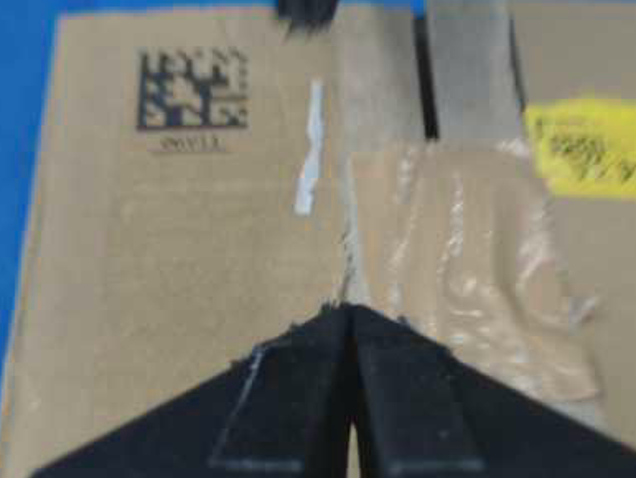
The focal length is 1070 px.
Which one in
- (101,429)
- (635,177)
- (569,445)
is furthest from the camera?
(635,177)

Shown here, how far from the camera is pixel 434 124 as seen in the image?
11.60 inches

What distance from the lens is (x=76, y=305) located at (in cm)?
26.0

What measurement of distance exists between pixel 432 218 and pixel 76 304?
89 millimetres

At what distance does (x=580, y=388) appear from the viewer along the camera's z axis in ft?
0.782

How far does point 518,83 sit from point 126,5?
239mm

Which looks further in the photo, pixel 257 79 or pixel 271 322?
pixel 257 79

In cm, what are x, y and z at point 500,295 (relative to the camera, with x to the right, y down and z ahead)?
(4.3, 1.3, 25.2)

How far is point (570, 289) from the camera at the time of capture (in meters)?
0.259

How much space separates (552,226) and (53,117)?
0.451 ft

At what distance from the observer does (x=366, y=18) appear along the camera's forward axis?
0.306 m

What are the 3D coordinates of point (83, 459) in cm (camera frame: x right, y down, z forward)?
(-2.2, 2.1, 10.0)

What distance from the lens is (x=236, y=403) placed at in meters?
0.113

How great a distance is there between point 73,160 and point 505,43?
125mm

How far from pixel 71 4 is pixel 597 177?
28.7 cm

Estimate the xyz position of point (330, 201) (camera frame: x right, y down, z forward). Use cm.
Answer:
(0.3, -0.9, 27.1)

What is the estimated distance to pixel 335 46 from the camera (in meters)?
0.301

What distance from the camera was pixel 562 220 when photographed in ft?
0.891

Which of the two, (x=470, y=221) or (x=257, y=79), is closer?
(x=470, y=221)

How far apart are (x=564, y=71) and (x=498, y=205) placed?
56 millimetres

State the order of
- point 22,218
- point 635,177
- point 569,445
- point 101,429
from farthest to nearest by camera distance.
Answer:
point 22,218, point 635,177, point 101,429, point 569,445

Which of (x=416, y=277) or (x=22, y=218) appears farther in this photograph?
(x=22, y=218)

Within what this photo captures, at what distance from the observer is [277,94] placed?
0.963 ft
